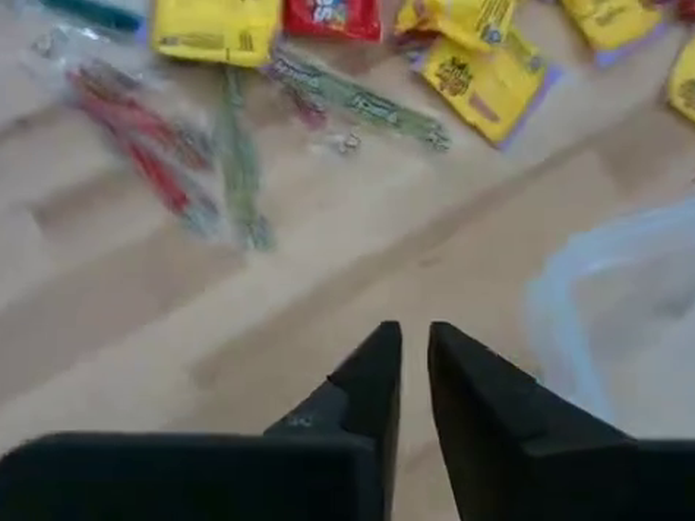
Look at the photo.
quick q: pixel (128,268) under 200 millimetres from the cam? Reply YES or NO.
NO.

Measure the straight-line distance from pixel (438,316) to pixel (382,287).
38 millimetres.

Pixel (382,287) is less than 500 millimetres from camera, true? Reply YES or NO.
YES.

How far would I have to move to get from pixel (517,466) to pixel (451,346) in a straight line?
37 millimetres.

Out of pixel (517,466) and pixel (438,316), which one is the farther away?
Pixel (438,316).

Pixel (318,404): less than 33 millimetres from camera? Reply YES or NO.
NO.

